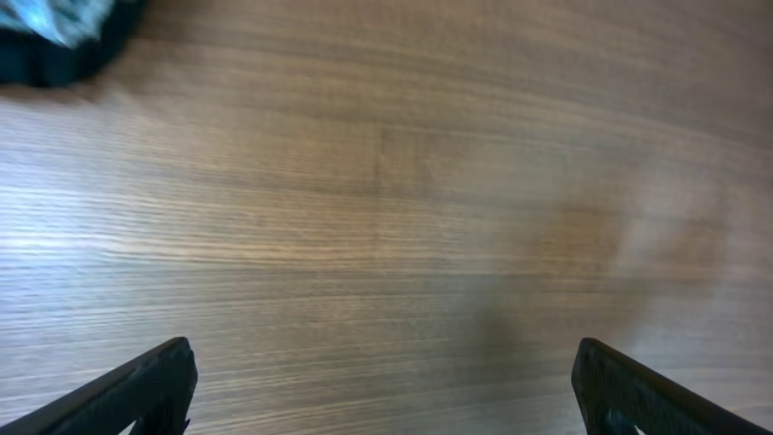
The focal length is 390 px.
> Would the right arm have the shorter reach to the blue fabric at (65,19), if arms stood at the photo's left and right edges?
no
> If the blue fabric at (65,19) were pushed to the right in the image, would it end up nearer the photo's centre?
yes
